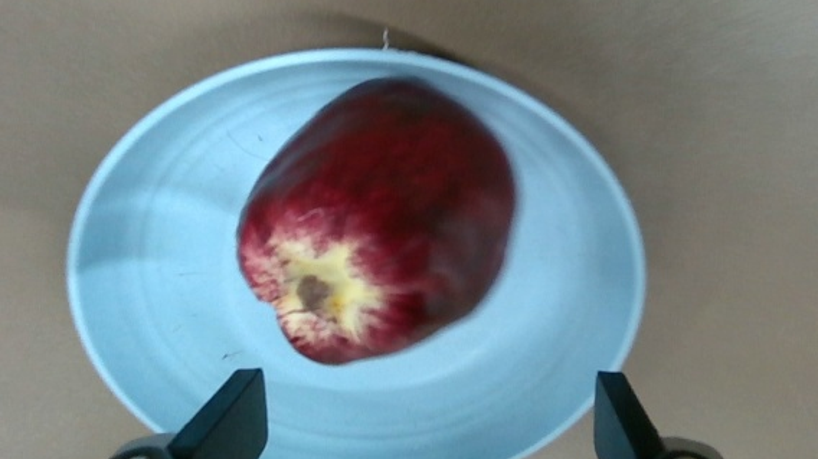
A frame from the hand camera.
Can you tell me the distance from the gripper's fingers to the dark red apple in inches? 2.7 inches from the fingertips.
